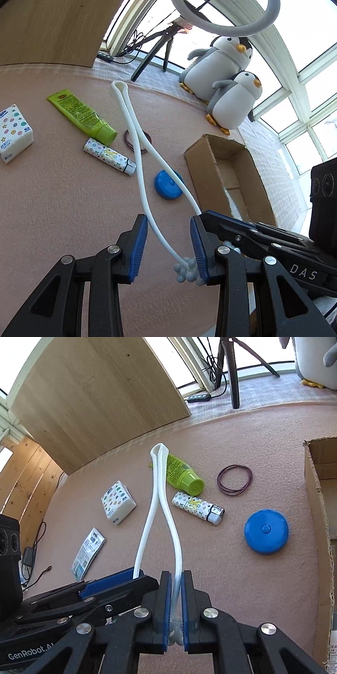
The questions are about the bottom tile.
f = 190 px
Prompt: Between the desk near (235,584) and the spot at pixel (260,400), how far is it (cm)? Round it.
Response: Estimated: 36 cm.

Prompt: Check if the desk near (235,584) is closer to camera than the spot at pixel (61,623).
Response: no

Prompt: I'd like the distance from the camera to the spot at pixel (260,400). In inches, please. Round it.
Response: The spot at pixel (260,400) sits about 12 in away.

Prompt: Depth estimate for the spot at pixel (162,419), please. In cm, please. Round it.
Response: Roughly 43 cm.

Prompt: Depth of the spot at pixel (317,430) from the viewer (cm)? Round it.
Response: The depth is 20 cm.

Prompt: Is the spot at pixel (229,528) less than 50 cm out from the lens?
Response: yes

